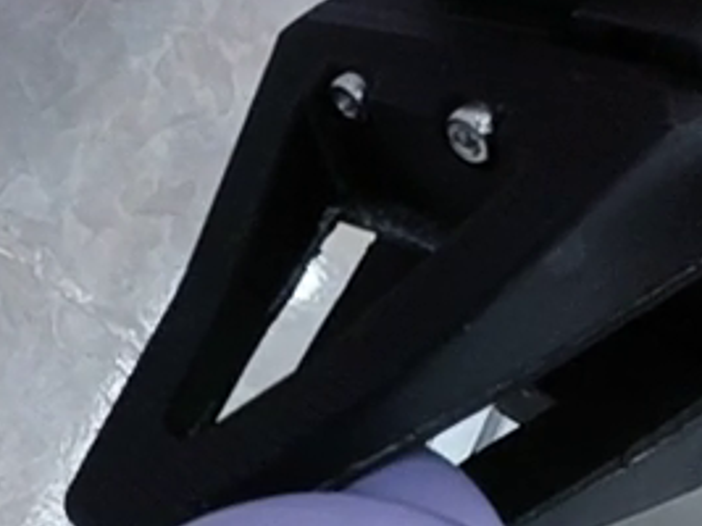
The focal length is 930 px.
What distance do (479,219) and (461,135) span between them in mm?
14

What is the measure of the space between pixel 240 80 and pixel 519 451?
0.221m

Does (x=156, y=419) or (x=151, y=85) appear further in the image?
(x=151, y=85)

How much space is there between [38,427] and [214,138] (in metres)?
0.110

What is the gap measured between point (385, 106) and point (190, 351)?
37mm

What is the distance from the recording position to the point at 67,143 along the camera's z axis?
0.269 m

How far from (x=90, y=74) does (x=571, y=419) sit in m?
0.208

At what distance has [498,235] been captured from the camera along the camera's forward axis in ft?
0.303

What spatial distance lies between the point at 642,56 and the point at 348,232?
237 mm

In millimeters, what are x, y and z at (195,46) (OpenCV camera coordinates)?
(-51, -73, 301)

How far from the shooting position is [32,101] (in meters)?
0.263

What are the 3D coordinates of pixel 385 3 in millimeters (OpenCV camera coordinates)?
(5, -35, 123)

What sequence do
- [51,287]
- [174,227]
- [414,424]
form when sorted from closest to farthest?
[414,424] < [51,287] < [174,227]

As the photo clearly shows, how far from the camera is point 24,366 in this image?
0.825 ft

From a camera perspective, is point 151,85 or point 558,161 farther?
point 151,85

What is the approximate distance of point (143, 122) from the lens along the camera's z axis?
0.286m

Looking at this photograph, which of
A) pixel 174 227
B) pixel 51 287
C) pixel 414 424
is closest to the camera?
pixel 414 424

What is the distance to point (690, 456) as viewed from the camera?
0.120m

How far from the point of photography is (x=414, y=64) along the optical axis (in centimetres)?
11.1

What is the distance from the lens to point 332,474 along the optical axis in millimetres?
91

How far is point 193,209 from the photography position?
0.961 feet

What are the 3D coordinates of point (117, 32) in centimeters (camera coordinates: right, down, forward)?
(-7.3, -7.4, 28.4)
